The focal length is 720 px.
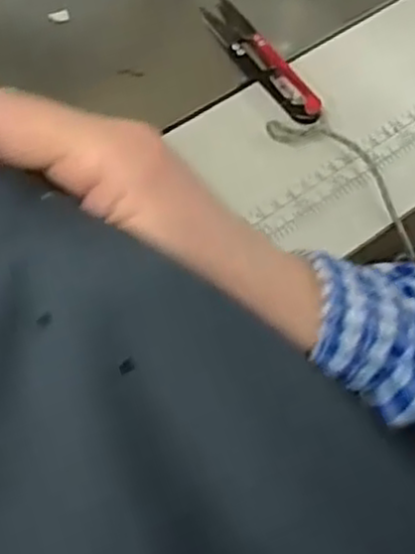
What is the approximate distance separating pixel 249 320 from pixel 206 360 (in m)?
0.020

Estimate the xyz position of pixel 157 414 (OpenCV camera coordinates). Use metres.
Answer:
(-0.016, 0.043, 0.242)

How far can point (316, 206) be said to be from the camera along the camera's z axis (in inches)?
15.20

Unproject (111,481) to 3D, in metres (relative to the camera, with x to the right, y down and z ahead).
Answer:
(-0.033, 0.068, 0.257)

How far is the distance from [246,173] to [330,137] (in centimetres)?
5.3

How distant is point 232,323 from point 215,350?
0.42 inches

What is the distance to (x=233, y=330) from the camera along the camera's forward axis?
0.231m

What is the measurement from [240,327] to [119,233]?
0.156ft

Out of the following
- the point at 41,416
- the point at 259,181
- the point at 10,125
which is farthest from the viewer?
the point at 259,181

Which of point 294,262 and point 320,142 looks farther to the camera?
point 320,142

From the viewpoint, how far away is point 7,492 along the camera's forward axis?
0.257m

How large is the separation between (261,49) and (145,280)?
0.245 meters

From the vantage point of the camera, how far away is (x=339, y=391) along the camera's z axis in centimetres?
24.0

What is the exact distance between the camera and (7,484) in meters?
0.255

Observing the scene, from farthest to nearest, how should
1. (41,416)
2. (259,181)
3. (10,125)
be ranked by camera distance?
(259,181), (41,416), (10,125)

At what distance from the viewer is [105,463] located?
25.5cm

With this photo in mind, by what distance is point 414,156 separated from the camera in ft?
1.730

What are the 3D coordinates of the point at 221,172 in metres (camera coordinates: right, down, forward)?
(0.008, -0.057, 0.390)

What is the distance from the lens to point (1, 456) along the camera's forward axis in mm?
249

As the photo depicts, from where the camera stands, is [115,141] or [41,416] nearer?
[115,141]

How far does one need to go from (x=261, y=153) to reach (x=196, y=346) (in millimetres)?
183

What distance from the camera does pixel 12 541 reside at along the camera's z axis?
0.870 feet

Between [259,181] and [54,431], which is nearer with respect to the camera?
[54,431]
